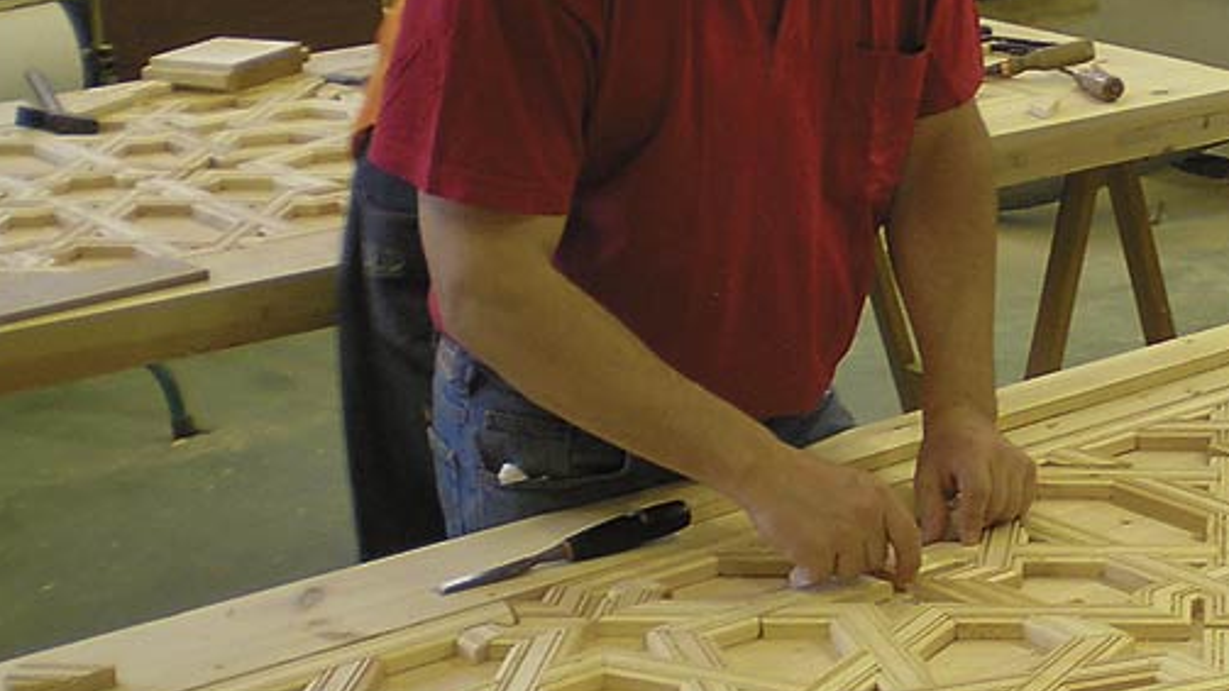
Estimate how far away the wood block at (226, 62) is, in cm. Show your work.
Edge pixels: (146, 65), (305, 65)
Real size ≈ 23.5 cm
Size in the image = 305 − 146 = 159 px
Focal length ≈ 2720 px
Distance from the camera = focal length × real size ÷ size in the image = 2720 × 23.5 ÷ 159 = 402.0 cm
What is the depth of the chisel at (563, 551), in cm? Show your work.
Edge pixels: (439, 590), (691, 511)
Real size ≈ 21.5 cm
Size in the image = √((691 − 439)² + (590 − 511)²) = 264 px
Distance from the camera = focal length × real size ÷ size in the image = 2720 × 21.5 ÷ 264 = 221.5 cm
